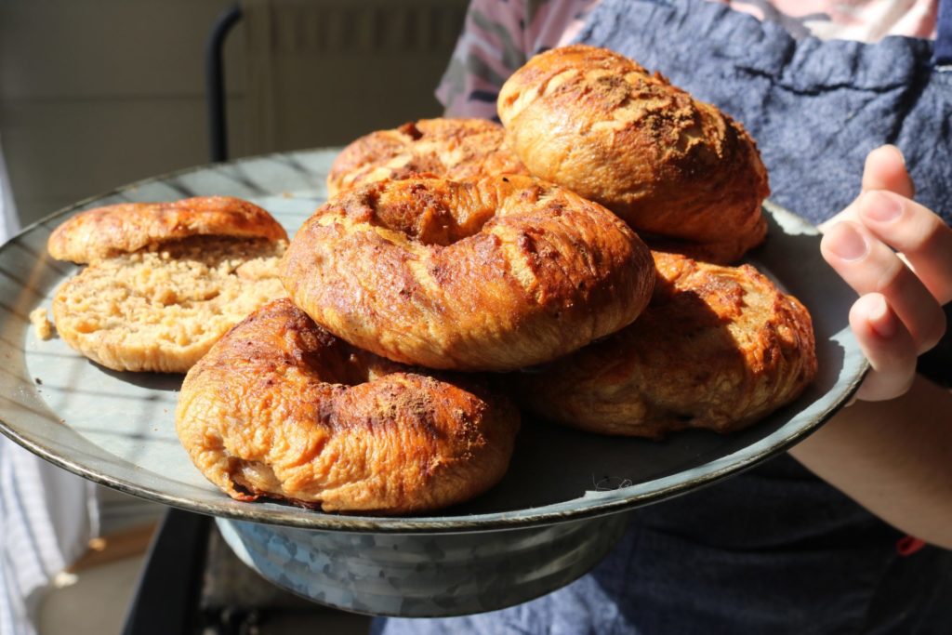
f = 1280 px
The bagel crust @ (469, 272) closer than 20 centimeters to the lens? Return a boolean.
False
